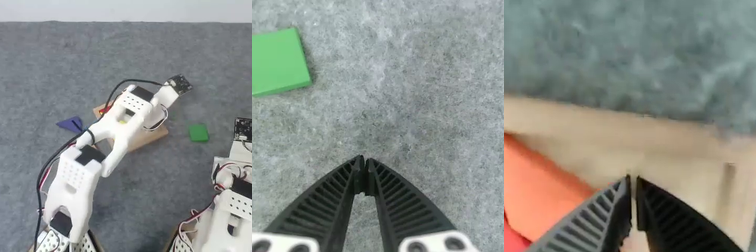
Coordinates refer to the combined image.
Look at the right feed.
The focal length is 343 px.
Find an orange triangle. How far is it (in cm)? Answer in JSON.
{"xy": [532, 185], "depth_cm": 11.3}
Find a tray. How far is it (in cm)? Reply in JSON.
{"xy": [653, 129], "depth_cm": 10.4}
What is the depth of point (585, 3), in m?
0.098
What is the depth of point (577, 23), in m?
0.100
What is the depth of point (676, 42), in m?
0.099
